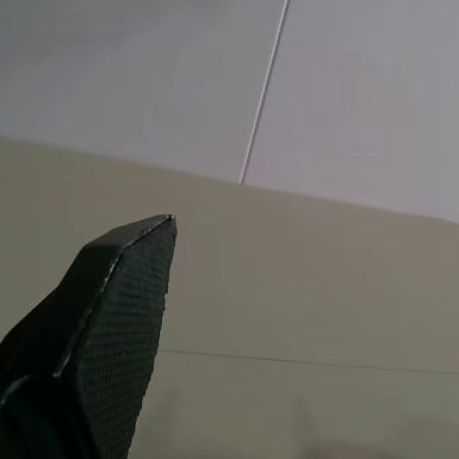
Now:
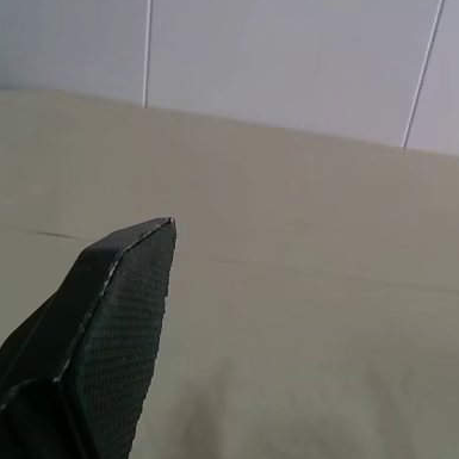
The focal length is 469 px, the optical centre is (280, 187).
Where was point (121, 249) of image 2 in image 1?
on the gripper
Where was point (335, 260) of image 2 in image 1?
hidden
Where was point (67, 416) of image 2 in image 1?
on the gripper
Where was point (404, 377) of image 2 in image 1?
out of view
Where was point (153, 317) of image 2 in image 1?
on the gripper
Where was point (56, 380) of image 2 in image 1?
on the gripper
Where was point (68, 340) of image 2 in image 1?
on the gripper
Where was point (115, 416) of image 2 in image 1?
on the gripper
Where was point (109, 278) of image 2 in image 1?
on the gripper
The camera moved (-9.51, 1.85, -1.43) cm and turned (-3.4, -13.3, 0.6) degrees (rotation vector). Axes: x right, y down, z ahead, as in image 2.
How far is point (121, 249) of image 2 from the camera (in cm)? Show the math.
Match in image 1: it moves with the camera, so can't triangulate
Depth by eye ≈ 7.7 cm
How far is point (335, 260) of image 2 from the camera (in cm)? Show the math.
Match in image 1: hidden, so can't triangulate
Depth by eye ≈ 32.7 cm
